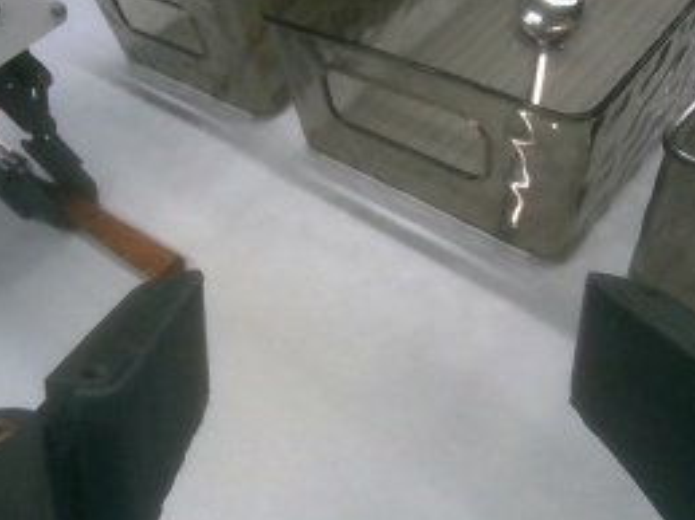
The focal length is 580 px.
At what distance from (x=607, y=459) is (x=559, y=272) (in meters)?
0.08

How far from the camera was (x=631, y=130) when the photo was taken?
219 millimetres

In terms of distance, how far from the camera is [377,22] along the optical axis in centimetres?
31.7

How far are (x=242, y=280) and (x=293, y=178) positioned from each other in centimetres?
6.5

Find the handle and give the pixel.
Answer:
(132, 245)

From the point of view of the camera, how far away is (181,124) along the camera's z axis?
1.131ft

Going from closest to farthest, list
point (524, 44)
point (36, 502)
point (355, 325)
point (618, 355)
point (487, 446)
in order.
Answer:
point (36, 502) < point (618, 355) < point (487, 446) < point (355, 325) < point (524, 44)

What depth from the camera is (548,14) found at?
1.038 ft

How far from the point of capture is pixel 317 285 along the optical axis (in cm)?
25.4

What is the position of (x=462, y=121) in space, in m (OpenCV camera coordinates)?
(0.059, -0.070, 0.300)

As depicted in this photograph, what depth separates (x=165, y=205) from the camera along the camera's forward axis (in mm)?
304

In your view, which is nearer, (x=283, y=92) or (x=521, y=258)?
(x=521, y=258)

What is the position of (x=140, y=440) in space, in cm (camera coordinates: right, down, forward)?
(-2.6, 2.2, 7.1)

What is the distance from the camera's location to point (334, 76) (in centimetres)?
25.4

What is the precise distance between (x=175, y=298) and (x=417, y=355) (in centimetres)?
15.1

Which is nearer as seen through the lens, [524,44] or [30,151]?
[30,151]

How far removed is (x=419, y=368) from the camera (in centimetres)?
22.2

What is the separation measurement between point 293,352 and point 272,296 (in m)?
0.03
